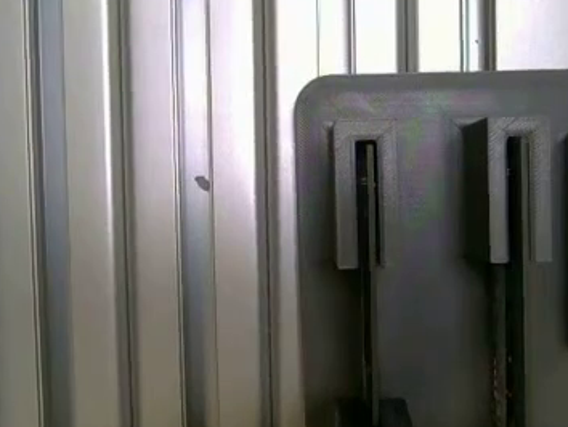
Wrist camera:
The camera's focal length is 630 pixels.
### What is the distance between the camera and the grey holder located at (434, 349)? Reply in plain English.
Relative to the camera, the grey holder located at (434, 349) sits at a depth of 170 millimeters.

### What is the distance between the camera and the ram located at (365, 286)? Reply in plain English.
Relative to the camera, the ram located at (365, 286) sits at a depth of 165 millimeters.

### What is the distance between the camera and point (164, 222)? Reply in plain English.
Relative to the camera, point (164, 222) sits at a depth of 180 millimeters.

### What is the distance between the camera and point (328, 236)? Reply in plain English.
Relative to the camera, point (328, 236) sits at a depth of 172 millimeters.

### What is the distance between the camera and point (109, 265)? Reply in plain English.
Relative to the camera, point (109, 265) sits at a depth of 179 millimeters.

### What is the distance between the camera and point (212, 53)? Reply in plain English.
Relative to the camera, point (212, 53) sits at a depth of 178 millimeters.

